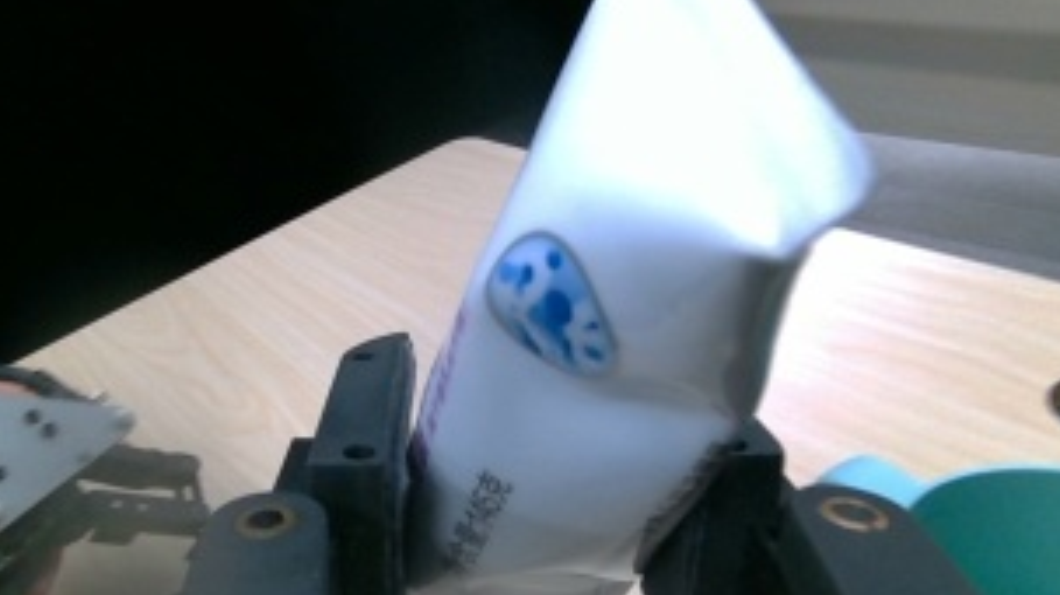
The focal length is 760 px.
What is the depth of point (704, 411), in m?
0.068
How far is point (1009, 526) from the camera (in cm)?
20.1
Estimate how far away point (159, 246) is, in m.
1.093
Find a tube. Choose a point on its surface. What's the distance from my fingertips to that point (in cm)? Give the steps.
Where the fingertips would meet: at (503, 393), depth ≈ 11.2 cm
Tube: at (613, 404), depth ≈ 6.8 cm
Ahead = object depth - fingertip depth = 6.8 - 11.2 = -4.4 cm
Right of the fingertips ≈ 0.6 cm
Down from the fingertips ≈ -0.2 cm
Total distance = √(ahead² + right² + down²) = √((-4.4)² + 0.6² + (-0.2)²) = 4.4 cm
